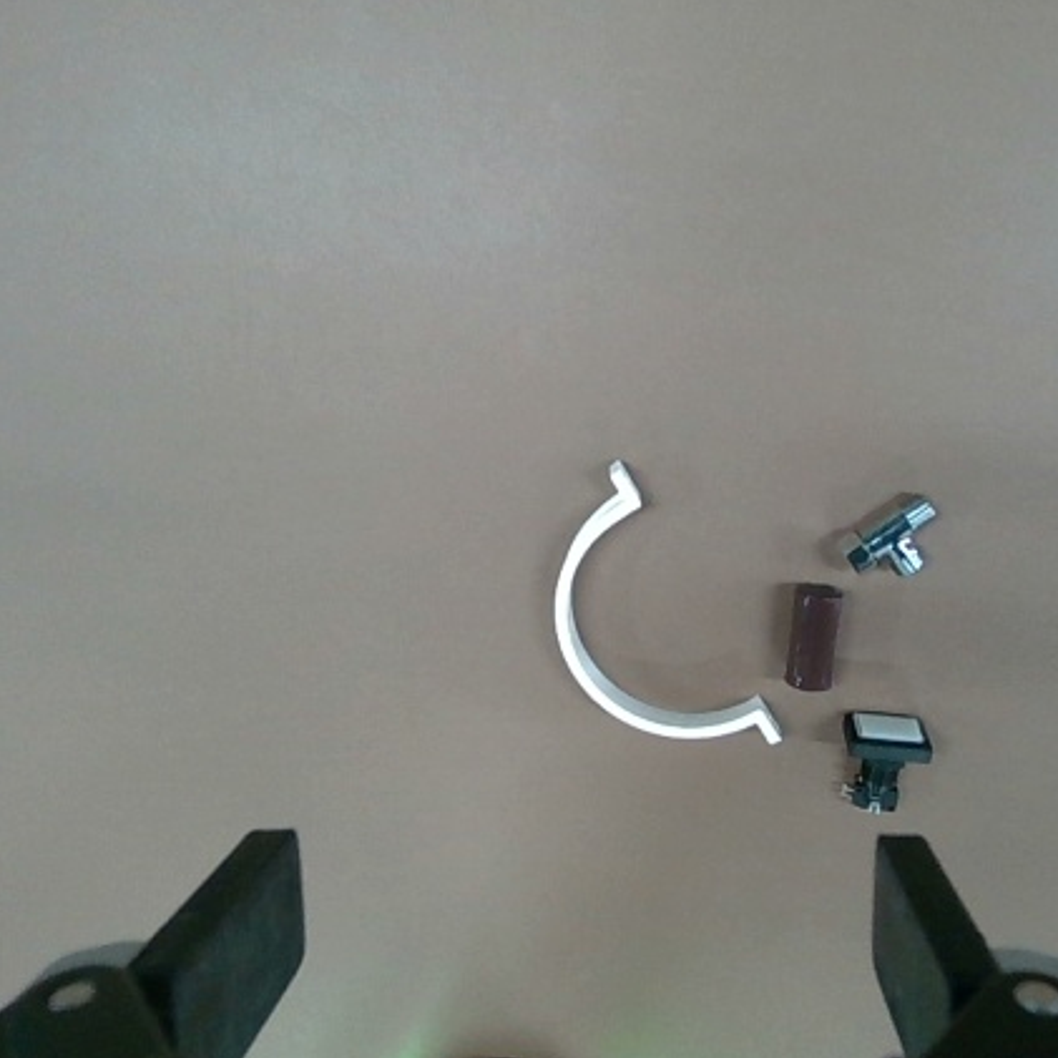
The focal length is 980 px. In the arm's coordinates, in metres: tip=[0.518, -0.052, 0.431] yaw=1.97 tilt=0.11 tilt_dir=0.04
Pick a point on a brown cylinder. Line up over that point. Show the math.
Brown cylinder: at (818, 604)
Spot straight below the gripper: (660, 483)
Gap right in the image ≈ 0.094 m
Gap up in the image ≈ -0.071 m
Image right, in the arm's axes = (cos(yaw), sin(yaw)) = (cos(1.97), sin(1.97)) = (-0.389, 0.921)
Image up, in the arm's axes = (-sin(yaw), cos(yaw)) = (-0.921, -0.389)
Move = gap right × image right + gap up × image up = 0.094 × (-0.389, 0.921) + (-0.071) × (-0.921, -0.389) = (0.029, 0.114) m
Goal = tip + move = (0.518, -0.052) + (0.029, 0.114) = (0.547, 0.062) m
Distance to move = √(0.029² + 0.114²) = 0.118 m
Lined up before moving (within 0.02 m)? 0.118 ≥ 0.02, so no
